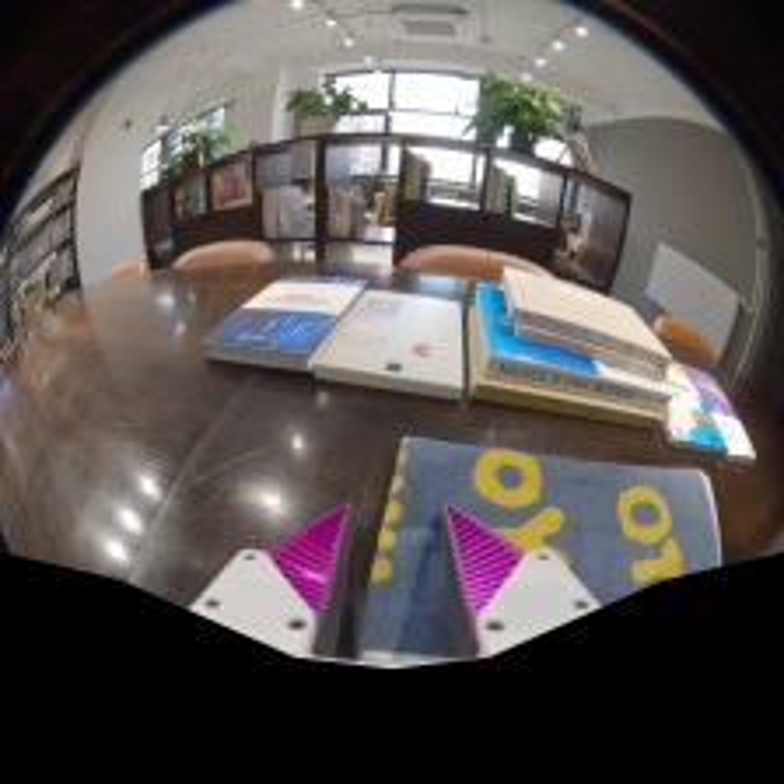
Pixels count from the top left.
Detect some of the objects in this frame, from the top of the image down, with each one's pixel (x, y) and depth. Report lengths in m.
- white book: [271, 201]; 1.296 m
- white book: [295, 201]; 1.334 m
- dark wooden bookshelf: [533, 232]; 1.112 m
- orange chair: [215, 253]; 0.707 m
- orange chair: [463, 260]; 0.645 m
- white book: [537, 302]; 0.294 m
- blue book: [281, 327]; 0.333 m
- white book: [386, 341]; 0.339 m
- blue book: [502, 355]; 0.272 m
- white book: [603, 355]; 0.276 m
- blue book: [624, 530]; 0.163 m

